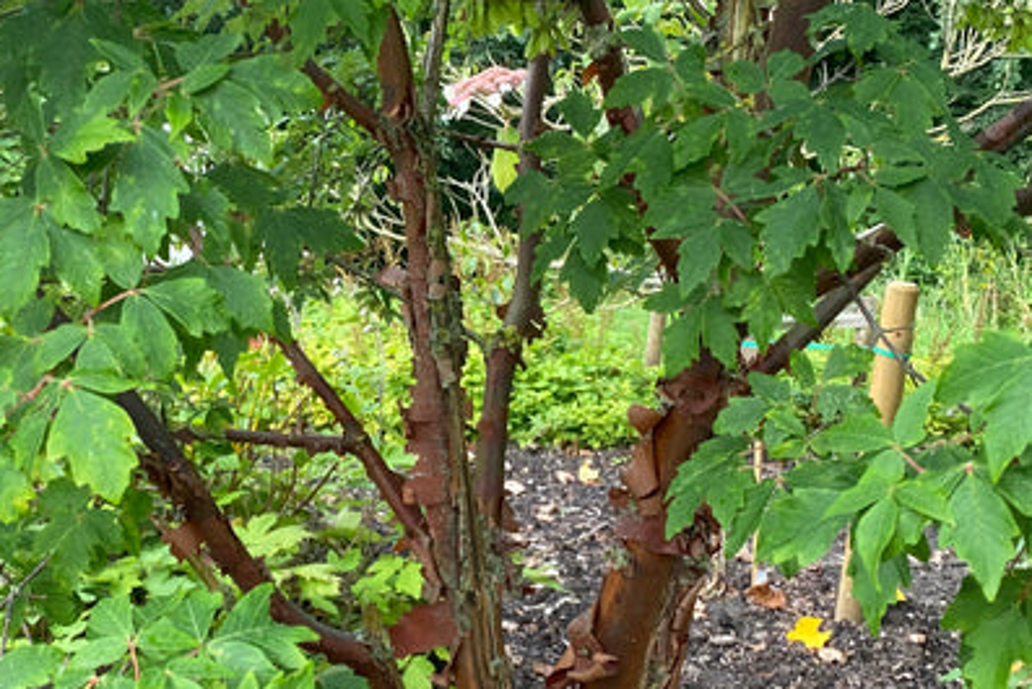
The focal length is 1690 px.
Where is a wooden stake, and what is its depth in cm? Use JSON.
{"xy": [885, 404], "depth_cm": 334.5}
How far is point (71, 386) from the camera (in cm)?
107.9
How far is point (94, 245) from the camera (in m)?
1.138
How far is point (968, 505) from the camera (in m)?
1.055
